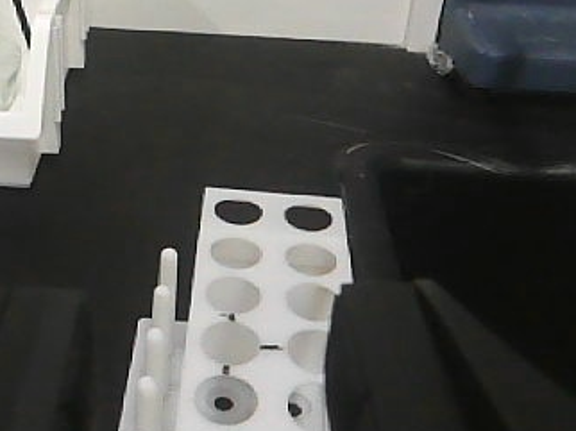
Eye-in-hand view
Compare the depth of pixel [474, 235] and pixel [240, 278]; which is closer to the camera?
pixel [240, 278]
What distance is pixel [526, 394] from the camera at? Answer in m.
about 0.093 metres
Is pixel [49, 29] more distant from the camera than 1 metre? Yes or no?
no
